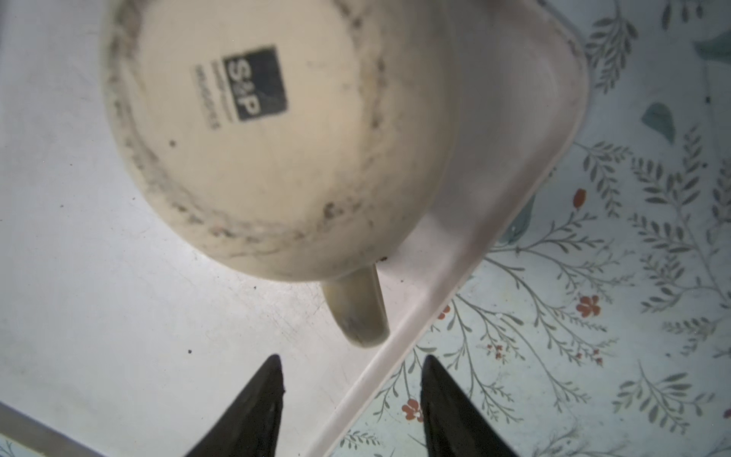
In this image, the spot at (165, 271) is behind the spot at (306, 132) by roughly 10.0 centimetres.
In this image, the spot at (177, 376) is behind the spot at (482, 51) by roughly 5.3 centimetres.
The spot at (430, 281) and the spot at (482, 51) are 10.9 centimetres apart.
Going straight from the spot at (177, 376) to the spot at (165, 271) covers 7.2 centimetres.
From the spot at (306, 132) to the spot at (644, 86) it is 16.9 centimetres.
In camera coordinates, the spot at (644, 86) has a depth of 12.2 centimetres.
